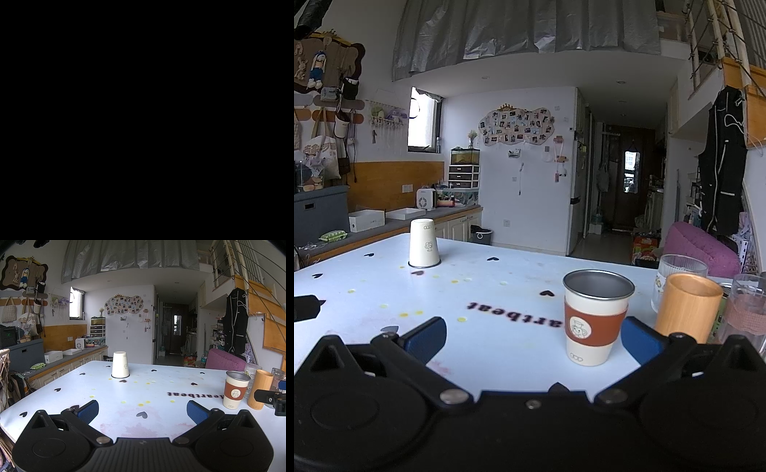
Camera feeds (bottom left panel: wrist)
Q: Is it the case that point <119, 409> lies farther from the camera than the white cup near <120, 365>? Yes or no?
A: no
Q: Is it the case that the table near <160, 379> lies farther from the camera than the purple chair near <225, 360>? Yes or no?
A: no
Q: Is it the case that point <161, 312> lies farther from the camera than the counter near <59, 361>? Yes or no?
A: yes
